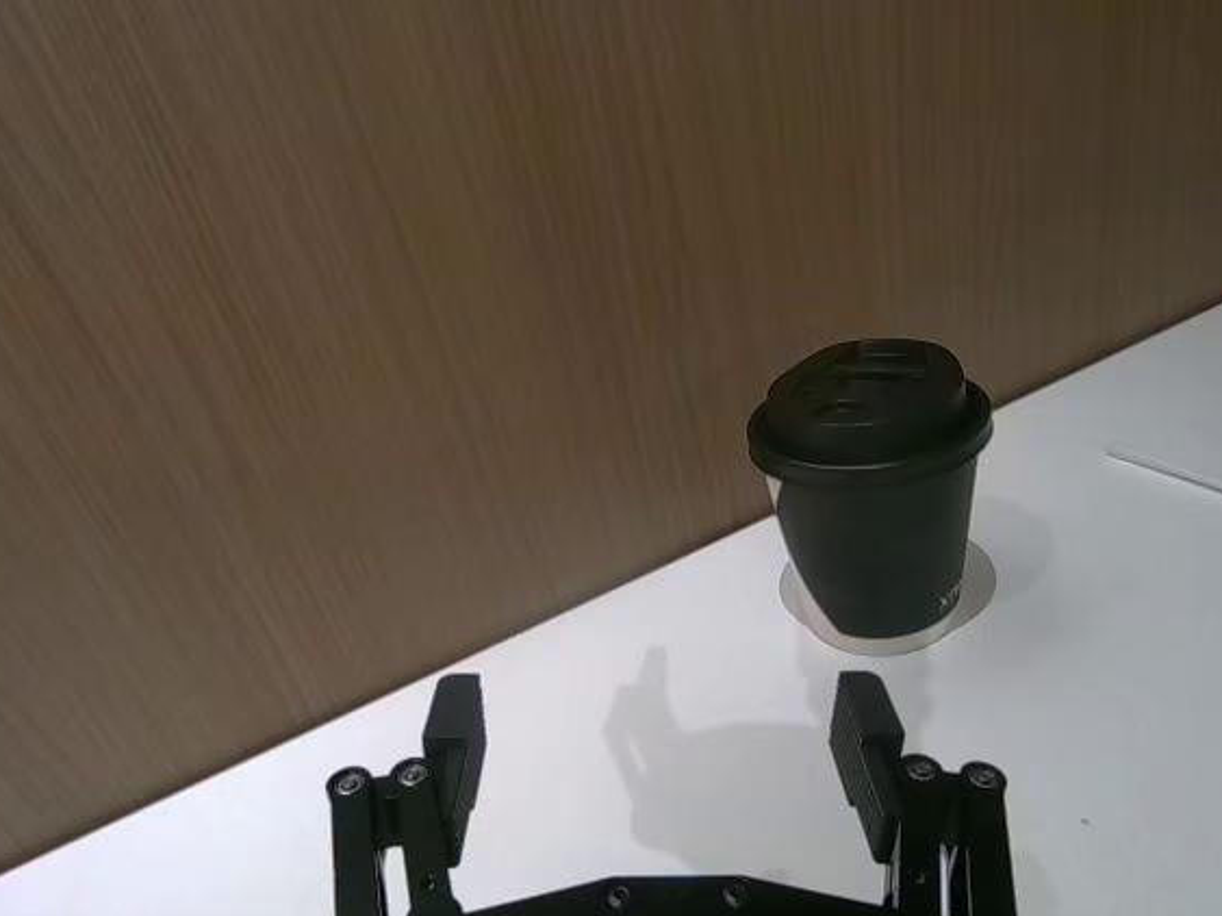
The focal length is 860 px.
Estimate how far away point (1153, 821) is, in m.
0.258
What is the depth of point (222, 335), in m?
0.313
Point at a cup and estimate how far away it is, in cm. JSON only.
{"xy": [873, 489], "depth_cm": 29.3}
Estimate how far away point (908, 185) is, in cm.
42.6
